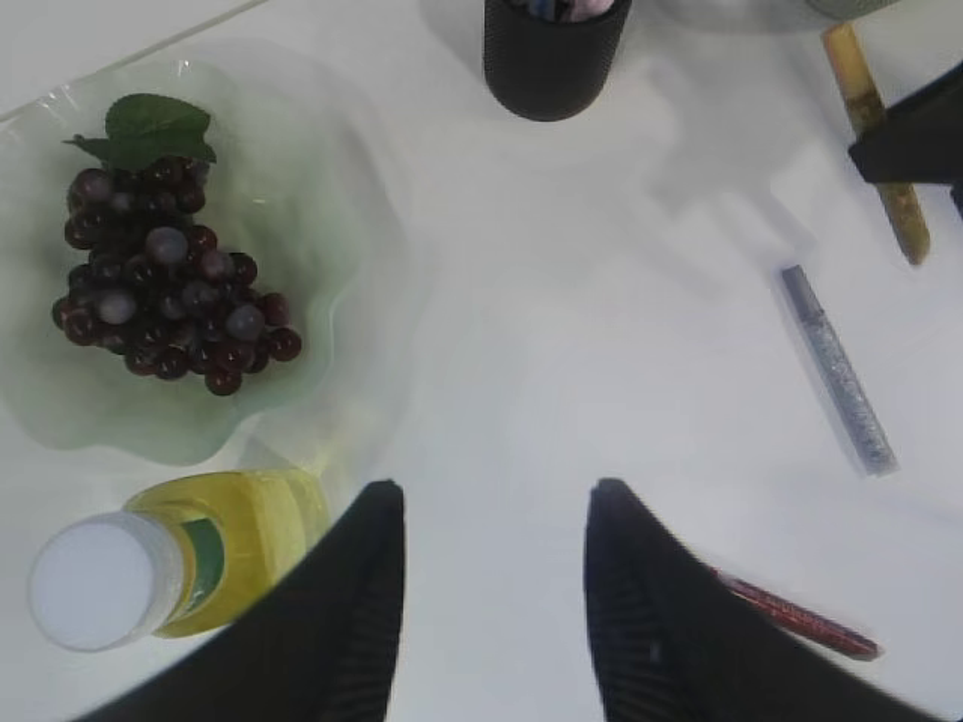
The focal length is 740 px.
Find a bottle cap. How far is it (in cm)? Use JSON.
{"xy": [109, 578], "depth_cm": 22.3}
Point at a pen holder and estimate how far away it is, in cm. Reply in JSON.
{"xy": [546, 68], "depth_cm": 41.0}
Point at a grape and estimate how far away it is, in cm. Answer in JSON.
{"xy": [115, 307], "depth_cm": 36.3}
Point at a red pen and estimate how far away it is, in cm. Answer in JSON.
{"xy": [810, 624], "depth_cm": 40.9}
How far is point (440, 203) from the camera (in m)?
0.460
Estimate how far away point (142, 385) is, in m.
0.423
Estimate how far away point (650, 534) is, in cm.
9.8
